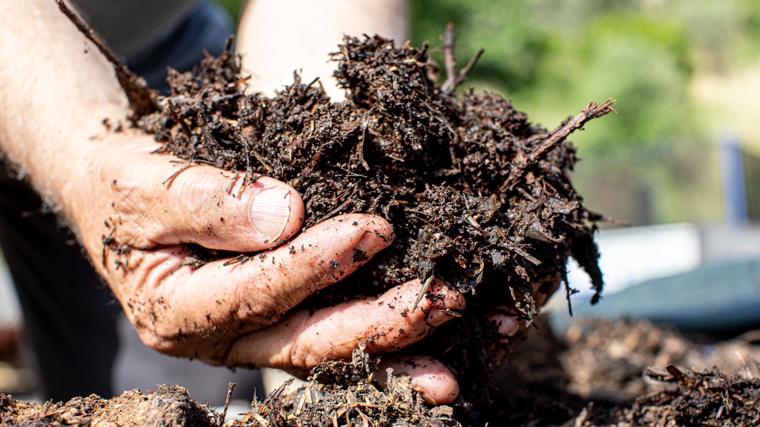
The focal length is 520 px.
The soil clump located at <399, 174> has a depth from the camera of 17.6 centimetres.
